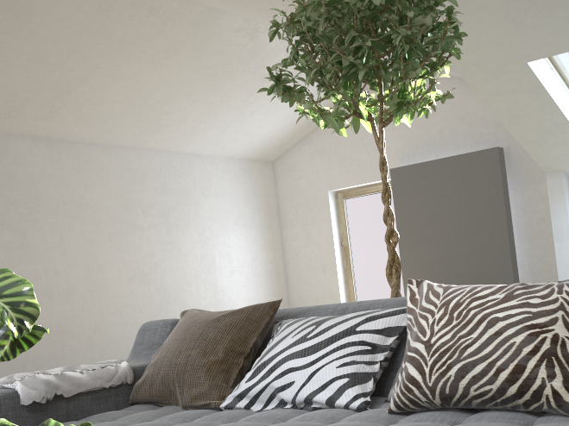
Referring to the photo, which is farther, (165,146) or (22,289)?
(165,146)

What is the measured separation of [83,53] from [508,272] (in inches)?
218

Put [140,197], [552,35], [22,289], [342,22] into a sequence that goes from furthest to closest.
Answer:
[140,197], [552,35], [342,22], [22,289]

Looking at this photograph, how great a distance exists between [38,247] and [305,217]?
433cm

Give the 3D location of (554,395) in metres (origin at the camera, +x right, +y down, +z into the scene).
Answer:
(0.58, 0.39, 1.57)

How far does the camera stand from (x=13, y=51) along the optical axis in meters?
7.52

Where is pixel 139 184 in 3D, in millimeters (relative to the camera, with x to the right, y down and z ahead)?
(-1831, -357, 10047)

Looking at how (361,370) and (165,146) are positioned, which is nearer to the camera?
(361,370)

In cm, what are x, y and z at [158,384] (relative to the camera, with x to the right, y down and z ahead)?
(-42, 58, 259)

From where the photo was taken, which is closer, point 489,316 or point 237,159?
point 489,316

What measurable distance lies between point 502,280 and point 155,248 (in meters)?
4.47

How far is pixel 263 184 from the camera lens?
11980 mm

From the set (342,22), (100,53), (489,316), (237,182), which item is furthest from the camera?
(237,182)

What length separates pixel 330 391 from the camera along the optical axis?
2.07 metres

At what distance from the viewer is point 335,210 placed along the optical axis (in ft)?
38.2

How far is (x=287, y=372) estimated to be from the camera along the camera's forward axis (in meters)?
2.18

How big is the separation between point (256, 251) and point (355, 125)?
8.60 meters

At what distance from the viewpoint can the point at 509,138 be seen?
9794 millimetres

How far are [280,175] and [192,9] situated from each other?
14.8ft

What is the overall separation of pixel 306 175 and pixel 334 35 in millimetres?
8985

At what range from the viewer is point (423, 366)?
1801 millimetres

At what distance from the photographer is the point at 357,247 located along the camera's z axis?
1149cm

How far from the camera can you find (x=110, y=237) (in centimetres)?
956
